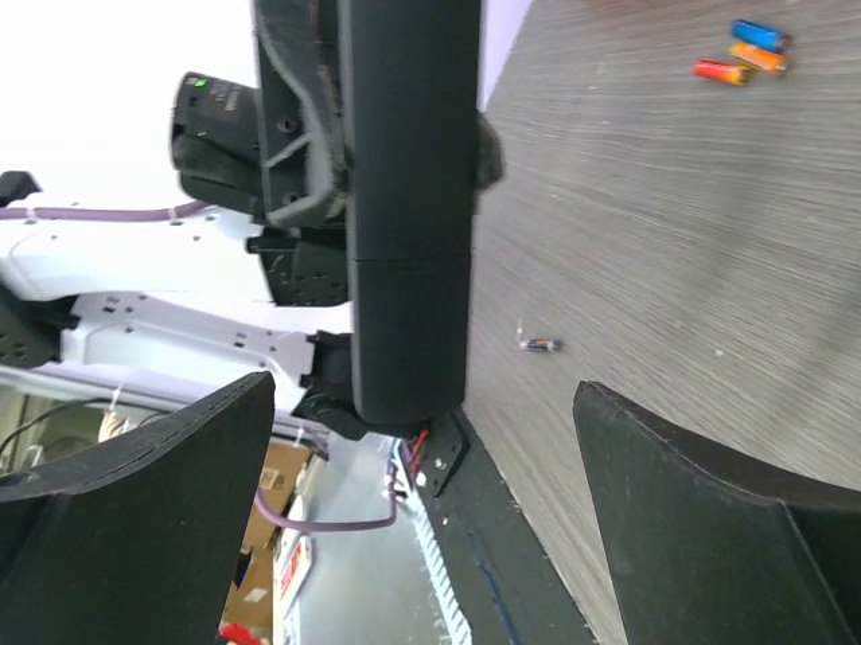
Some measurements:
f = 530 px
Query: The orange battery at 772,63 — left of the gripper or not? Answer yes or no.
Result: no
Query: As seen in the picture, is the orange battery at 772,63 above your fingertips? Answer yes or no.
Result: yes
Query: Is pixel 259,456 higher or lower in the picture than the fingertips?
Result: lower
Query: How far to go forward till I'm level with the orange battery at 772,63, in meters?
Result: 0.215 m
